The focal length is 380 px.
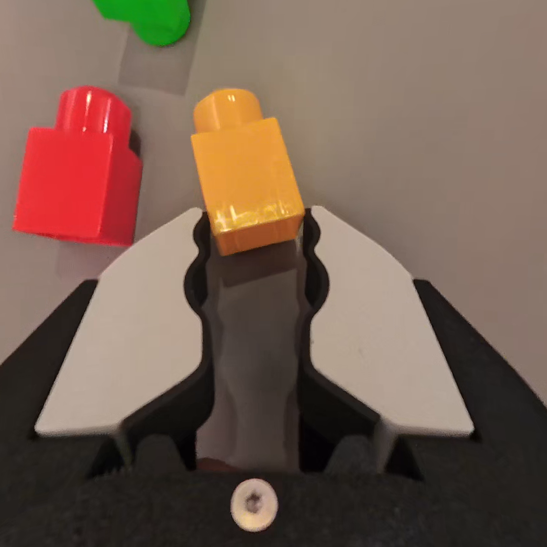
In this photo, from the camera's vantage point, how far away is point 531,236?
0.159 meters

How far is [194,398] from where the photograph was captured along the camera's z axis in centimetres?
7.2

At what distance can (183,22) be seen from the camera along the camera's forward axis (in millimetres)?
152

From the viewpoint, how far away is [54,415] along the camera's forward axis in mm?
65

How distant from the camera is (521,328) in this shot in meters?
0.158

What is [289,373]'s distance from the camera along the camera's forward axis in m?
0.157

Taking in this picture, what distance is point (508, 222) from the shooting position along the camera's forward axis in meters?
0.160
